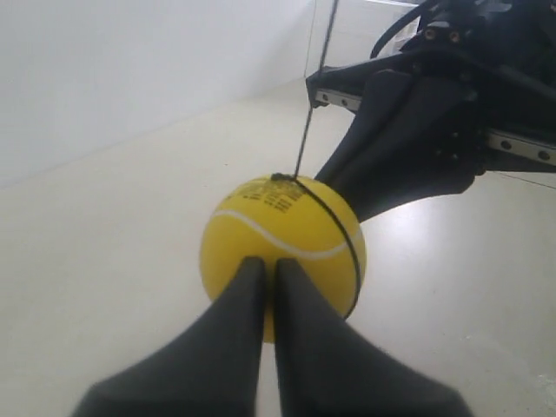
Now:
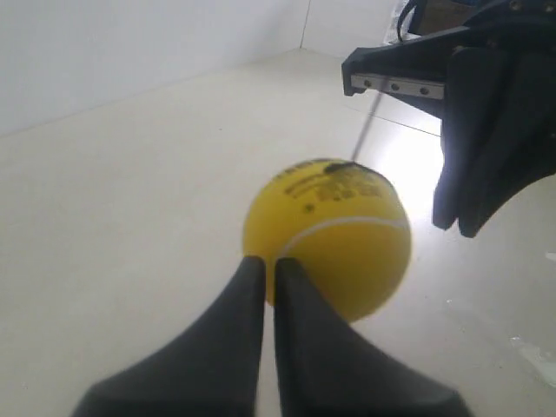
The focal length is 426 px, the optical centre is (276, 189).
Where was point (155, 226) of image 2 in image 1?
[161, 270]
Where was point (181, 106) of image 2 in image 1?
[187, 142]
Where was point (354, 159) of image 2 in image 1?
hidden
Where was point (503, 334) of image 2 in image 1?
[529, 371]
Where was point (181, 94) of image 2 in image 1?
[187, 130]
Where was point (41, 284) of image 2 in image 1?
[45, 339]
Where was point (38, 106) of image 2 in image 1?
[45, 152]
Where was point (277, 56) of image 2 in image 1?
[282, 86]
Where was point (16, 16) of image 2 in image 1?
[20, 68]
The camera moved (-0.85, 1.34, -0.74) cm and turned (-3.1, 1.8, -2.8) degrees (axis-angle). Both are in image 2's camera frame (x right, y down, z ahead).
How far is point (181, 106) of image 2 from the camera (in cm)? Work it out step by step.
Same point in image 1: (187, 142)
Lens distortion: small
Corrected for the turn = (187, 142) rotated by (3.1, -1.8, 2.8) degrees = (175, 113)
Shift in y = 113 - 106 = 7 px, too small to triangulate
Depth: about 69.8 cm
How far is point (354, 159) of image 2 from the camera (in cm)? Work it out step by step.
Same point in image 1: hidden, so can't triangulate
Depth: about 63.0 cm
